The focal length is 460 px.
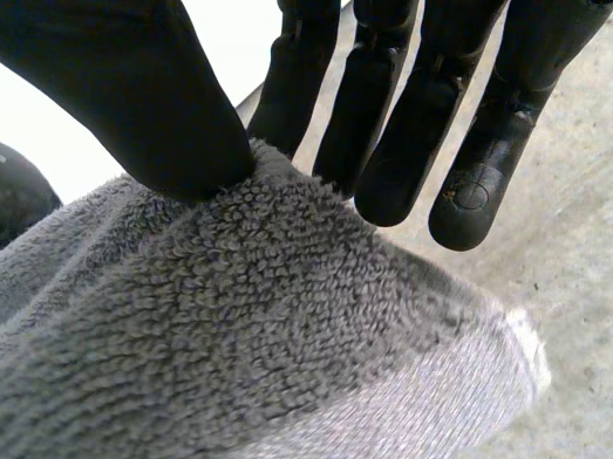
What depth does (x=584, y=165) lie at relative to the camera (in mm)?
659

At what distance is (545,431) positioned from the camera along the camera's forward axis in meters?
0.594

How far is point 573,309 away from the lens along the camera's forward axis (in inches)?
24.27

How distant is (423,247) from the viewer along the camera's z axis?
0.737 metres

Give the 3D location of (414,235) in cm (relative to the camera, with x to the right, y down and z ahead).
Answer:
(17.6, 1.1, 74.9)

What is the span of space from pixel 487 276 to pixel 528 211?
11.5cm

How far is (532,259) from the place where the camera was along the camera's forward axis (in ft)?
2.158

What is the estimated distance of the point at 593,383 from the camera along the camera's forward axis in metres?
0.584

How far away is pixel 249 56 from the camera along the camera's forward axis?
3.208ft

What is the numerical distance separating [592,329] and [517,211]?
0.193 meters

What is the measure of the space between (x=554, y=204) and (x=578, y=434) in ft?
1.030

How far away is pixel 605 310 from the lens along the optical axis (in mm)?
600

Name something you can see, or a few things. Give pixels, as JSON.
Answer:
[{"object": "towel", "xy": [204, 346]}]

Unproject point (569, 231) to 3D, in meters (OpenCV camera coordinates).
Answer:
(0.374, 0.003, 0.645)

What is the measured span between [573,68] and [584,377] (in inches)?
18.09
